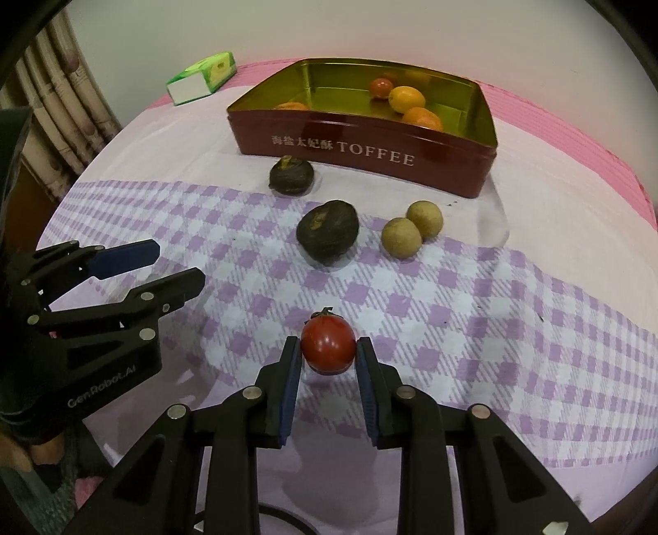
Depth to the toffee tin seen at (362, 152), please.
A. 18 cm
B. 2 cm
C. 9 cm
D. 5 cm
A.
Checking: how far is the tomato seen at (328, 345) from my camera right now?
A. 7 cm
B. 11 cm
B.
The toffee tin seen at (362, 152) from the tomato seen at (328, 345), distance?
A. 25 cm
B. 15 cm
B.
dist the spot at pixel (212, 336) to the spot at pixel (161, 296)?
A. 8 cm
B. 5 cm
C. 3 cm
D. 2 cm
B.
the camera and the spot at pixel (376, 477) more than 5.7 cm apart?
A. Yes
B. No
A.
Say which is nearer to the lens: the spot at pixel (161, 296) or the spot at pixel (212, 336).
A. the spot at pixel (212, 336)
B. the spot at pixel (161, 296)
B.
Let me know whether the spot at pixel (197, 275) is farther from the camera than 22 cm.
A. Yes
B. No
B.
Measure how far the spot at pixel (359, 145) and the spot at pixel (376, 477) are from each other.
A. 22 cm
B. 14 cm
A.
